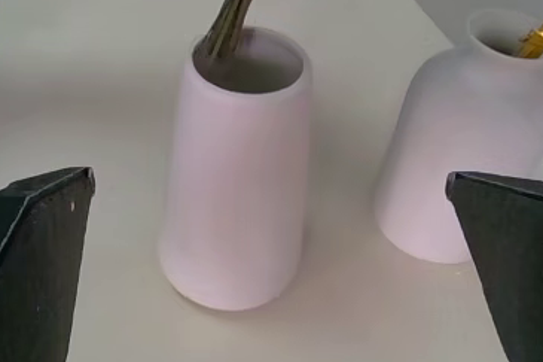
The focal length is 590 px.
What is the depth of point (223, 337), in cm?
29.8
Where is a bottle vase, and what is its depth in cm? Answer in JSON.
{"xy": [461, 143], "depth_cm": 27.3}
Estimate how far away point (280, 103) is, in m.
0.236
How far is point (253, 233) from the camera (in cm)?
27.3
